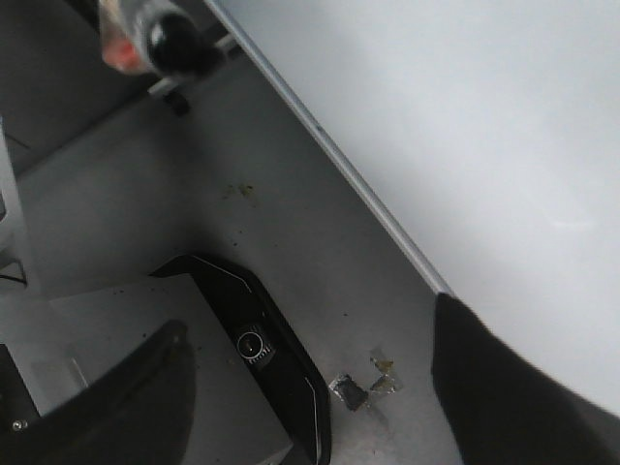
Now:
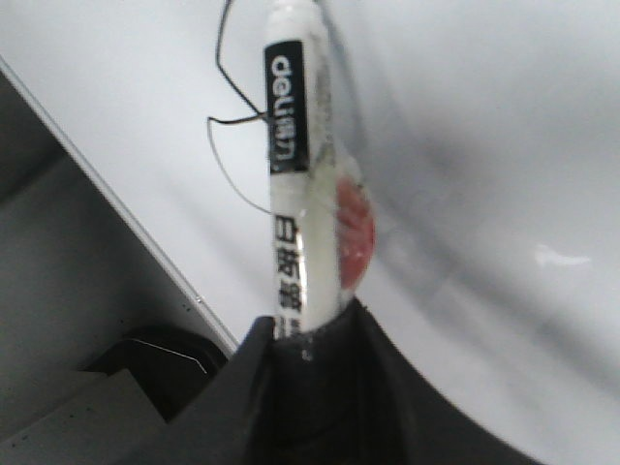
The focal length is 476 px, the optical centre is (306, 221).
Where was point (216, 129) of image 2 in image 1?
out of view
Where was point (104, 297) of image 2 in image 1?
[159, 226]
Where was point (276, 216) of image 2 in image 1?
out of view
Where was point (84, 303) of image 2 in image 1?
[141, 228]
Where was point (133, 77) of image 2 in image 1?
out of view
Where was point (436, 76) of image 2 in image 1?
out of view
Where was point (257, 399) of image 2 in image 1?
on the gripper
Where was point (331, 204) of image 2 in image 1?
out of view
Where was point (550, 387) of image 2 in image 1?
[568, 71]
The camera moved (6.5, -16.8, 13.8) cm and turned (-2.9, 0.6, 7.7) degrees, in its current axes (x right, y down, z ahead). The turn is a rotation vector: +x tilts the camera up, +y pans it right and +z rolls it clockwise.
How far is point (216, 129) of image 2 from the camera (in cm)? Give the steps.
Same point in image 1: out of view, so can't triangulate
Depth by eye ≈ 19.7 cm
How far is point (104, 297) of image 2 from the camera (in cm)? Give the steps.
Same point in image 1: (159, 226)
Lens distortion: small
Corrected for the turn = (159, 226) rotated by (2.9, -0.6, -7.7) degrees = (154, 222)
Parallax in y = 222 − 297 = -75 px
Pixels from centre = 222 − 221 = 1 px
Depth = (focal length × move down − pixels from centre × move ahead) ÷ parallax = (476 × (-16.8) − 1 × 13.8) ÷ (-75) = (-7996.8 − 13.8) ÷ (-75) = -8010.6 ÷ (-75) = 106.8 cm
